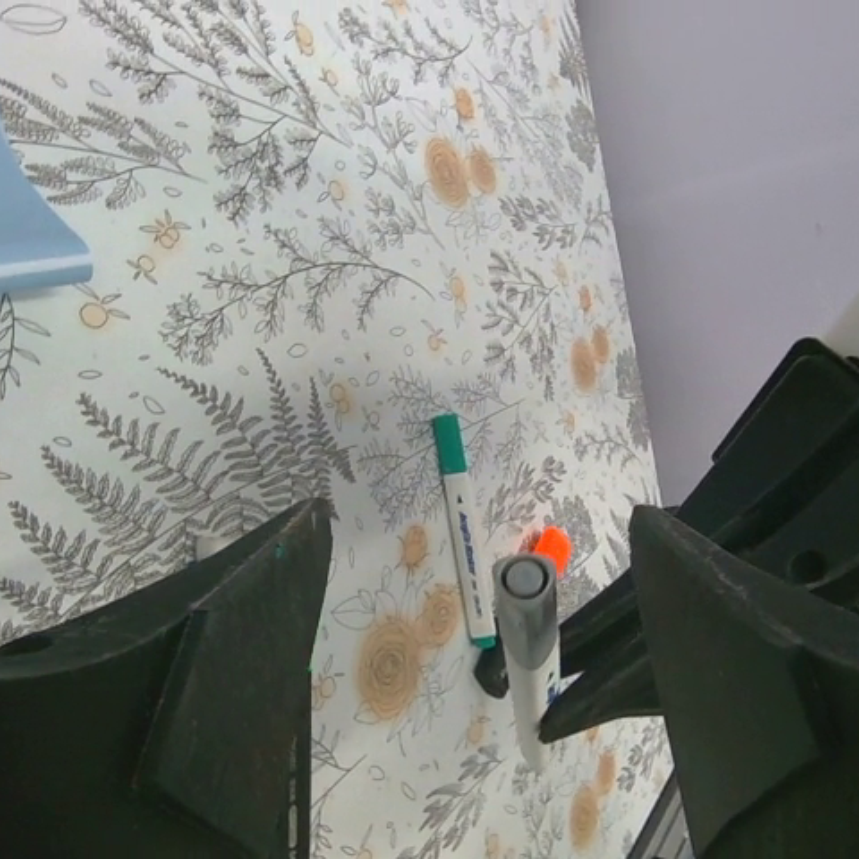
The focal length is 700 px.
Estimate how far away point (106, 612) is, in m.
0.087
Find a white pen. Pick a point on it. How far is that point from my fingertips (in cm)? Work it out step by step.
Where the fingertips would meet: at (478, 521), depth ≈ 14.9 cm
White pen: at (450, 442), depth ≈ 35.7 cm
Ahead = object depth − fingertip depth = 35.7 − 14.9 = 20.8 cm
Right of the fingertips ≈ -1.7 cm
Down from the fingertips ≈ -1.4 cm
Straight-line distance = √(ahead² + right² + down²) = √(20.8² + (-1.7)² + (-1.4)²) = 20.9 cm
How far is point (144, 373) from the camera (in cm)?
23.1
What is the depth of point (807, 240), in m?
0.571
